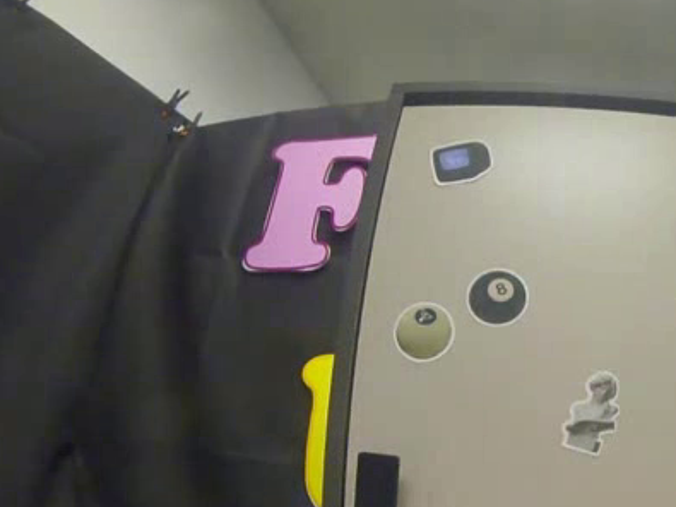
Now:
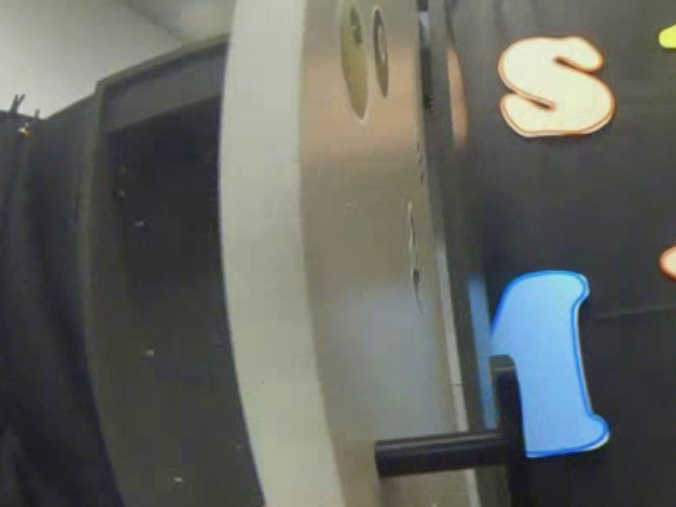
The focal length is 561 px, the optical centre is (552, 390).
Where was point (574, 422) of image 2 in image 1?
out of view
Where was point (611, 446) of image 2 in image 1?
out of view
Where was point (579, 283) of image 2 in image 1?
out of view
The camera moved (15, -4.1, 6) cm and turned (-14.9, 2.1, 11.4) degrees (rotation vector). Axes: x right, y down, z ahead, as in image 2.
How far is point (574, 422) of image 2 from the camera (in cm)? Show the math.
Match in image 1: out of view, so can't triangulate
Depth by eye: about 81.3 cm
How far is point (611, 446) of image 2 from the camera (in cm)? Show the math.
Match in image 1: out of view, so can't triangulate
Depth by eye: about 81.8 cm
